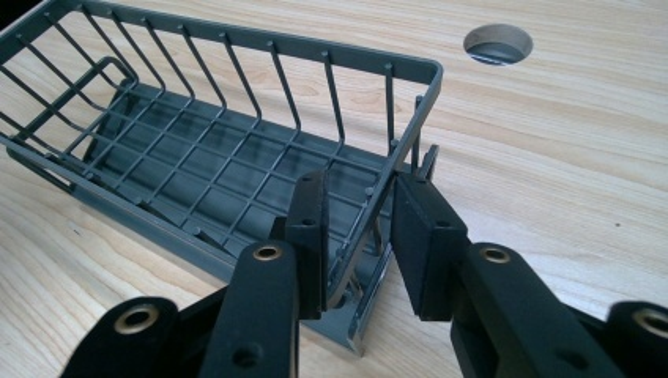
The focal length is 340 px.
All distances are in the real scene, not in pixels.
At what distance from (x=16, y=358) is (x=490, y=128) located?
0.320 meters

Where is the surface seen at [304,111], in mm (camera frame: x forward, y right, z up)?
(261, -22, 59)

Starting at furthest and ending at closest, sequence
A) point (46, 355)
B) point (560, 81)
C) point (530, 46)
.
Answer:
1. point (530, 46)
2. point (560, 81)
3. point (46, 355)

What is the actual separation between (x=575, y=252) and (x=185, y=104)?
10.86 inches

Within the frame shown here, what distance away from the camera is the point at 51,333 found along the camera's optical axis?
0.661 ft

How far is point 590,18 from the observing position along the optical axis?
26.2cm

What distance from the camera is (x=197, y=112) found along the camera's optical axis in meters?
0.248

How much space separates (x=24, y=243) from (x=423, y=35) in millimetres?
339

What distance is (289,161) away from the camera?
219mm

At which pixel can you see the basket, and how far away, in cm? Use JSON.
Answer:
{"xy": [196, 158], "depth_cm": 23.7}

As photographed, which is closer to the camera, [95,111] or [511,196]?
[511,196]

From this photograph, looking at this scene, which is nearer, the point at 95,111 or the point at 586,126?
the point at 586,126

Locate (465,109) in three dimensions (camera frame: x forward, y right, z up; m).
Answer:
(0.237, 0.092, 0.055)

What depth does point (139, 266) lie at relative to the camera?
21.4 cm

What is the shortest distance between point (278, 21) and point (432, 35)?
14.8cm

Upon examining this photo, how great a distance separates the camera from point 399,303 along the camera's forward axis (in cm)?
17.7

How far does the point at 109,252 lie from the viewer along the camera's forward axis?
22.4cm

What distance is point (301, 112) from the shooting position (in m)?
0.261
